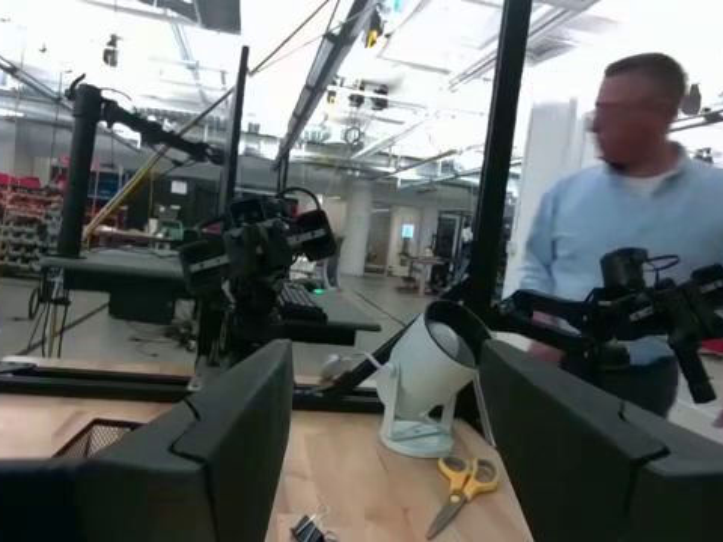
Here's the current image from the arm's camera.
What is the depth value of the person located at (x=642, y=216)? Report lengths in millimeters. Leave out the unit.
975
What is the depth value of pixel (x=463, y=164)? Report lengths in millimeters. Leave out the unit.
5288
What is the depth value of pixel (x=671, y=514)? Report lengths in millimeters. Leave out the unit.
54
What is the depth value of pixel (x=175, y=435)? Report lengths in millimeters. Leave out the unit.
62
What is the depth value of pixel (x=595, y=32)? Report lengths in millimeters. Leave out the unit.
3696
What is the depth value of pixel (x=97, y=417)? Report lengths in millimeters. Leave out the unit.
620
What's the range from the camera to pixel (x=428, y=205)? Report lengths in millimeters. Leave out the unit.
5380
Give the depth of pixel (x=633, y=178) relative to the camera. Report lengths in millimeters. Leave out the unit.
989
